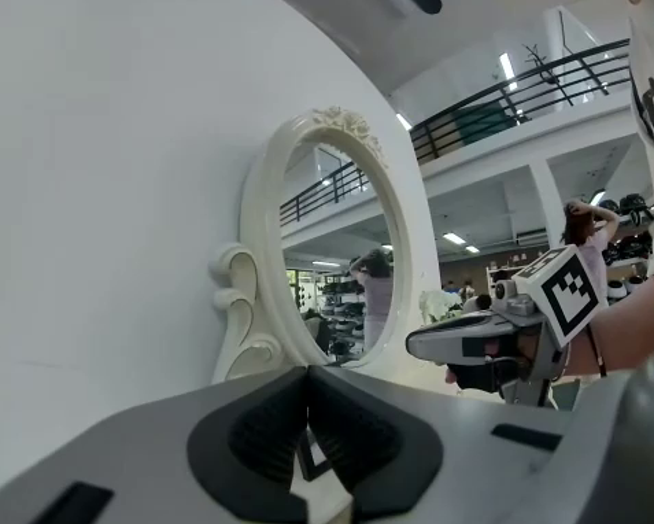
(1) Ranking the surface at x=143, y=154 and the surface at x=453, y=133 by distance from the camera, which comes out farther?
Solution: The surface at x=453, y=133 is the farther one.
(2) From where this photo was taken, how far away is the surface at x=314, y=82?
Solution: That's 555 mm.
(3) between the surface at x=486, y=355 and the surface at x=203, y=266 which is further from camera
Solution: The surface at x=203, y=266 is deeper.
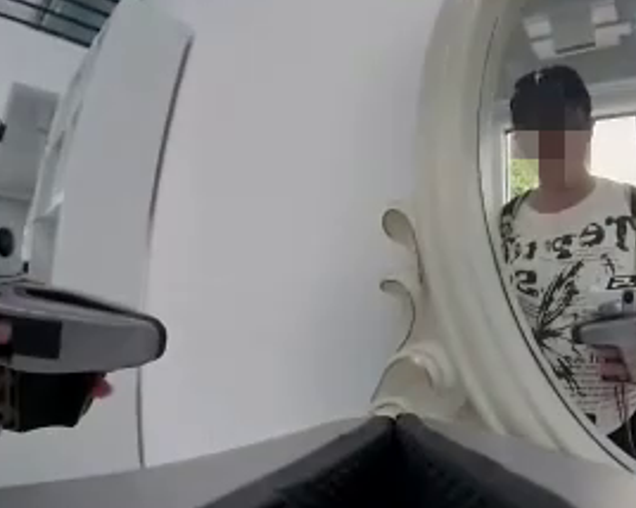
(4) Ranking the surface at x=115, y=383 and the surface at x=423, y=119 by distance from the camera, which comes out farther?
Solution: The surface at x=115, y=383 is the farther one.
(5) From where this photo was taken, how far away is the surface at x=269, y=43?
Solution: That's 671 mm.
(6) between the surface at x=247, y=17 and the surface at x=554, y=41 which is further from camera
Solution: The surface at x=247, y=17 is deeper.
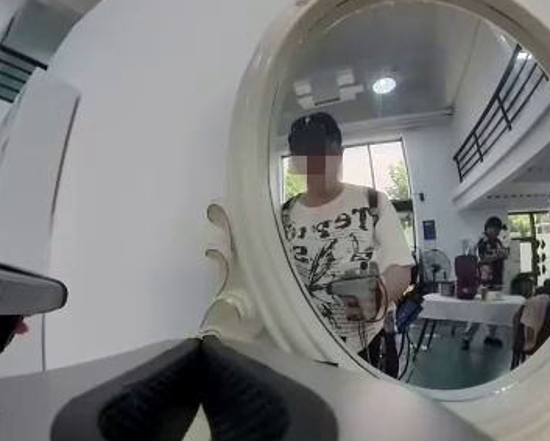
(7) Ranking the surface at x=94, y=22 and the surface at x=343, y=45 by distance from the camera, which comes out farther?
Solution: The surface at x=94, y=22 is the farther one.
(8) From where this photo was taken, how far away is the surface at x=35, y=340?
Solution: That's 582 mm.
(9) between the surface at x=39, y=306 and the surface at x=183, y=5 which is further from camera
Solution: The surface at x=183, y=5 is deeper.
